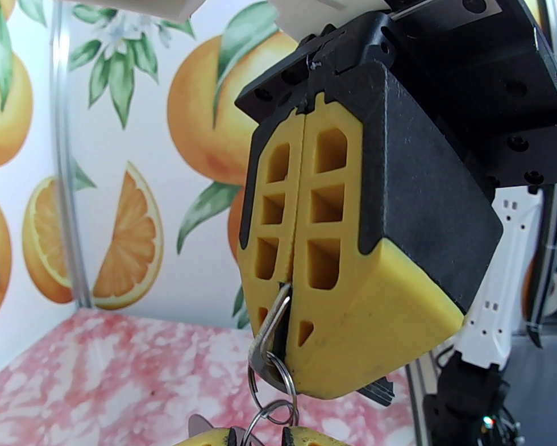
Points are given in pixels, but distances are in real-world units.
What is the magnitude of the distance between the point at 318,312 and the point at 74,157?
0.831 m

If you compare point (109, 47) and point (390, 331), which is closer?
point (390, 331)

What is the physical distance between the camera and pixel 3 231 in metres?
0.585

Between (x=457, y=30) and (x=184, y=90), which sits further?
(x=184, y=90)

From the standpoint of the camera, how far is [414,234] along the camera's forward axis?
68mm

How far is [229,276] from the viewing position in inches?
29.64

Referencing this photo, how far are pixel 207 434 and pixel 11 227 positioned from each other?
2.386 feet

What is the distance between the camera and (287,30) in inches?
4.67

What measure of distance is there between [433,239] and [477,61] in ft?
0.156

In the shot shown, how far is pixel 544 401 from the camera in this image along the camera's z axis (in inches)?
17.66

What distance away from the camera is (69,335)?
672 mm

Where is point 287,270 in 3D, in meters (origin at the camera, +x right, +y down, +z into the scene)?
(0.002, 0.010, 0.084)

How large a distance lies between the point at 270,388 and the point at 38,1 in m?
0.890

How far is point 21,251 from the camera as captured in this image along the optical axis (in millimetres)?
636

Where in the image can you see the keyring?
(272, 319)

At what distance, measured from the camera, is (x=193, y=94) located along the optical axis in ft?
2.221

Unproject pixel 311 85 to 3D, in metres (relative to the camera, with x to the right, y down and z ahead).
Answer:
(0.008, -0.033, 0.089)

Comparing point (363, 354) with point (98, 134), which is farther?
point (98, 134)
